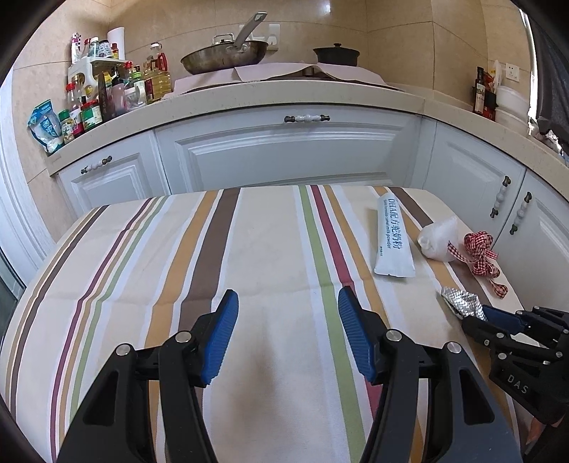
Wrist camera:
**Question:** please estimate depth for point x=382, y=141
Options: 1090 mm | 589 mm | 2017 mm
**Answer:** 589 mm

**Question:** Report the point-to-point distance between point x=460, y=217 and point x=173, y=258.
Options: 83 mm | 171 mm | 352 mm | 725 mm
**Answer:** 725 mm

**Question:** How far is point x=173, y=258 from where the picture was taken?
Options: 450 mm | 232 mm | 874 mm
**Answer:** 232 mm

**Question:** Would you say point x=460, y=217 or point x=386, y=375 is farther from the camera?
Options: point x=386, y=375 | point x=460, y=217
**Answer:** point x=460, y=217

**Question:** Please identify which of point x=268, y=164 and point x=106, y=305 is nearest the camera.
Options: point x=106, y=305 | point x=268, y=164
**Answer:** point x=106, y=305

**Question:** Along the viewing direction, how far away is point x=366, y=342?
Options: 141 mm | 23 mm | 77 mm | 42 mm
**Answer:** 77 mm

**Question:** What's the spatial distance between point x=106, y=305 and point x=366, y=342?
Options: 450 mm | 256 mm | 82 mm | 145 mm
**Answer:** 256 mm

